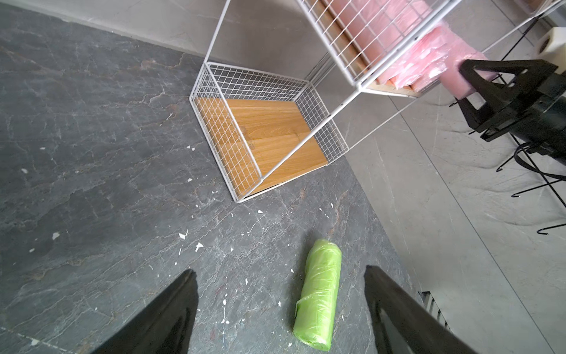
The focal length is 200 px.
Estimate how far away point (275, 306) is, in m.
0.285
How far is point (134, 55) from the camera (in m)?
0.330
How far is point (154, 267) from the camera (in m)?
0.222
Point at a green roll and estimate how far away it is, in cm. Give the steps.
Pixel: (315, 311)
Edge pixels: (301, 292), (336, 296)
Apparent span = sqrt((336 - 301)^2 + (296 - 292)^2) = 35 px
Real span ≈ 5.2 cm
Distance = focal length * real span / apparent span = 200 * 5.2 / 35 = 29.7 cm
